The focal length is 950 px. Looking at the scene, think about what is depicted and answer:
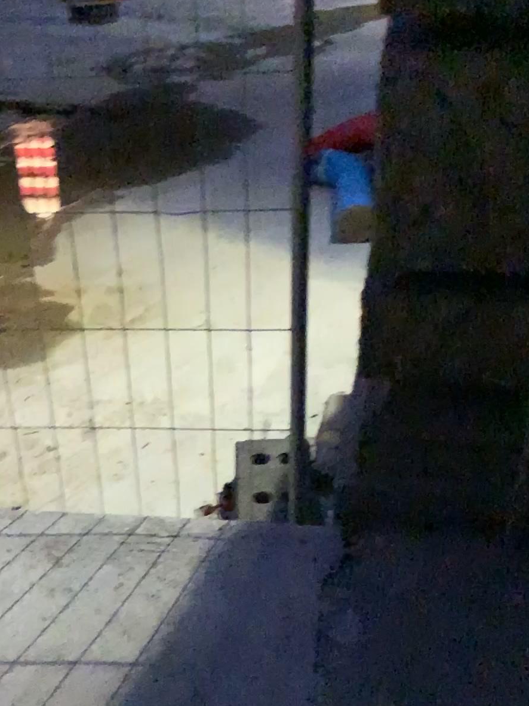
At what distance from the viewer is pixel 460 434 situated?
7.49 feet

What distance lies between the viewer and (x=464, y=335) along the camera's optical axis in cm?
216

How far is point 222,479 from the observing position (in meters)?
2.98

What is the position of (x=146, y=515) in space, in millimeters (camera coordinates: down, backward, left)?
(489, -2837, 356)

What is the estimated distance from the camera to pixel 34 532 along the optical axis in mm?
2328

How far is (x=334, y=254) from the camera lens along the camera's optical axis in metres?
4.51

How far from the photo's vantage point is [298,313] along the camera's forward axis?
8.38 ft

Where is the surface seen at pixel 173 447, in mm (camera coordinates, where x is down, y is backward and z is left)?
(305, -3042, 293)

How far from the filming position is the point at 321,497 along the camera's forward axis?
2.63m

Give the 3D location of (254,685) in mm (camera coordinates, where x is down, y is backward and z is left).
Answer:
(663, -1863, 20)

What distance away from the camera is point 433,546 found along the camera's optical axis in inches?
89.3

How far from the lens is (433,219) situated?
6.71ft

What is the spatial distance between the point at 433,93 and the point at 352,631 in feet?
3.66
